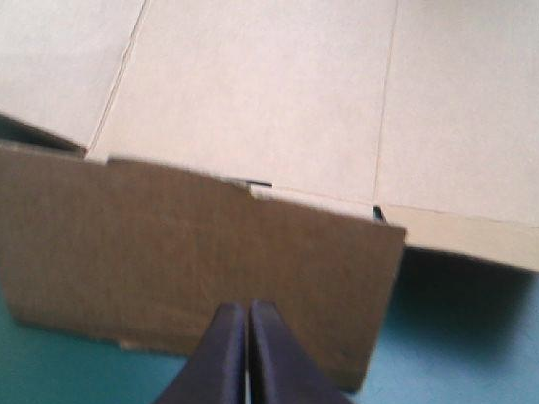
Along the direction of approach, how far does the box at [240, 134] lie ahead of the tips?
Answer:
About 20.1 centimetres, forward only.
What lateral and vertical jog brings the TCP onto the line toward the box at [240, 134]?
Answer:
You'd go 0.1 centimetres left and 0.9 centimetres up.
